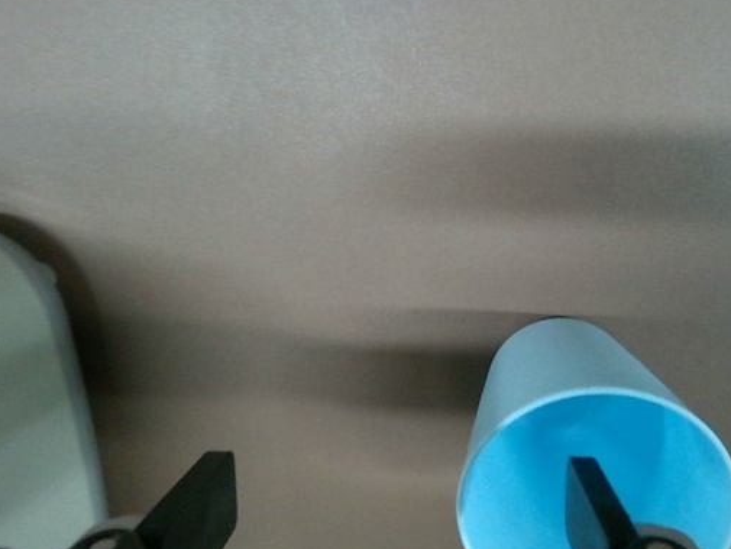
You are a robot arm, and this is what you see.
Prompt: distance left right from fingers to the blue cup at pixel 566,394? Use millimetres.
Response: right by 44mm

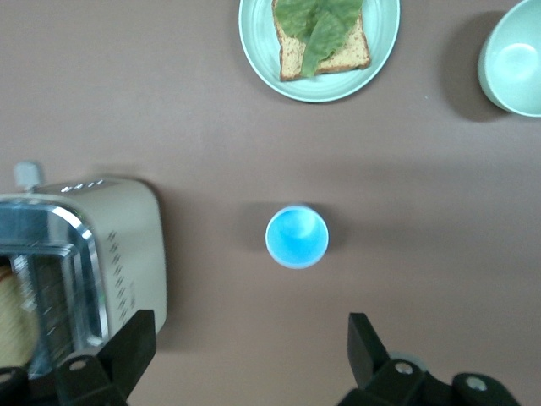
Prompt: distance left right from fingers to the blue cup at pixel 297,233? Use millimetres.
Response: right by 46mm

